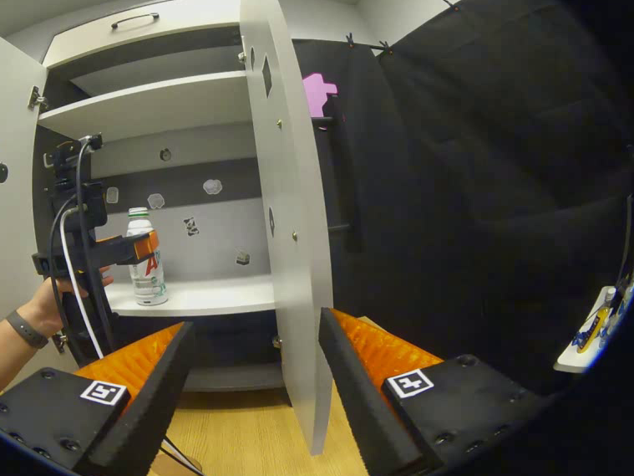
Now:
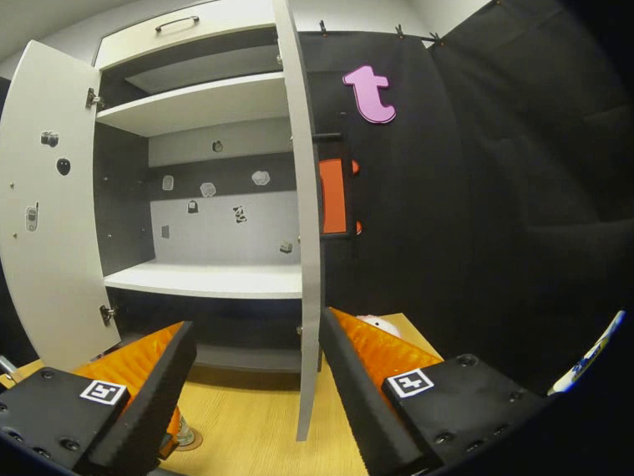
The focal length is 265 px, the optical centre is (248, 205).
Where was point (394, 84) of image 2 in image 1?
[343, 91]
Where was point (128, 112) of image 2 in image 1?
[73, 114]
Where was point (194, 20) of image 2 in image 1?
[153, 17]
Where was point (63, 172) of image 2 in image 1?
[0, 179]
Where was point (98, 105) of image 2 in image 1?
[42, 106]
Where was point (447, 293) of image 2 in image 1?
[410, 292]
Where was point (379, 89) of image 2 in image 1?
[328, 96]
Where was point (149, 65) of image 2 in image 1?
[98, 65]
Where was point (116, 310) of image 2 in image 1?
[69, 336]
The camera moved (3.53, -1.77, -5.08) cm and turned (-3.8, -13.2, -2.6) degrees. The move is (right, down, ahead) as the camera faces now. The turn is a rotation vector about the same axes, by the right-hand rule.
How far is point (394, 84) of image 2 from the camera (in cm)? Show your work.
Same point in image 1: (343, 91)
Lens distortion: too large to triangulate
Estimated depth ≈ 83.4 cm
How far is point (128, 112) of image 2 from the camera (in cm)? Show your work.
Same point in image 1: (73, 114)
Lens distortion: too large to triangulate
Estimated depth ≈ 56.4 cm
